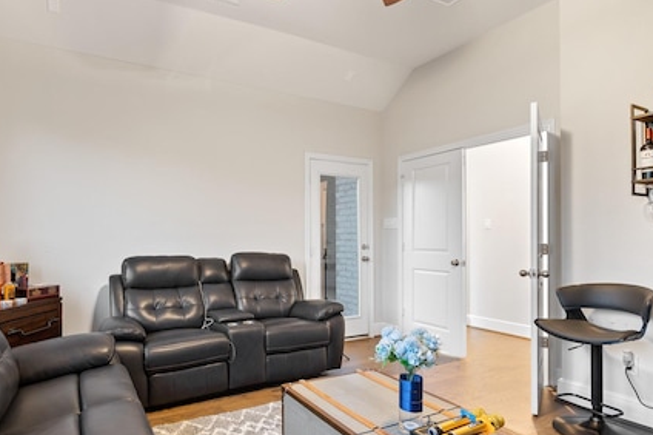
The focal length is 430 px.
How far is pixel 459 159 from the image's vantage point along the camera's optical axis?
14.5 ft

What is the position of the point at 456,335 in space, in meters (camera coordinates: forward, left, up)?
(4.38, -1.26, -1.18)

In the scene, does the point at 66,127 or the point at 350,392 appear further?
the point at 66,127

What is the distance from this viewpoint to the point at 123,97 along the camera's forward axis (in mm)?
3687

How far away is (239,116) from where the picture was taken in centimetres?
437

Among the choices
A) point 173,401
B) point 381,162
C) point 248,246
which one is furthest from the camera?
point 381,162

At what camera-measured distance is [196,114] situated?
409 cm

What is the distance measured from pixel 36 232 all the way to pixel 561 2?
441 cm

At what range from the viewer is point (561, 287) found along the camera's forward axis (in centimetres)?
322

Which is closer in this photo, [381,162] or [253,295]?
[253,295]

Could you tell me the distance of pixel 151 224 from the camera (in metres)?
3.79

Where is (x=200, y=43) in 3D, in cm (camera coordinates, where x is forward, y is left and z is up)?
(379, 116, 158)

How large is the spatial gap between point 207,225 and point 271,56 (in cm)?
179

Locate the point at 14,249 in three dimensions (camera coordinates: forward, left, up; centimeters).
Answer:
(312, 249, -25)

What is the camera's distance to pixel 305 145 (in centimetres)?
482

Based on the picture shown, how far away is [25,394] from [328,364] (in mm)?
2274

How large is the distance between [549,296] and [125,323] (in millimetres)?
3122

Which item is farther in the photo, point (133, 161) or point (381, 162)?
point (381, 162)

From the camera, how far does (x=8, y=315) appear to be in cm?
250

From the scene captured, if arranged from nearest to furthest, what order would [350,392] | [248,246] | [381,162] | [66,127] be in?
[350,392]
[66,127]
[248,246]
[381,162]

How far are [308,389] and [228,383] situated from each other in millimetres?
1162

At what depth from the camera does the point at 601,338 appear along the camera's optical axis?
257cm

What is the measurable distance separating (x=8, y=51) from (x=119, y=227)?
5.38 ft
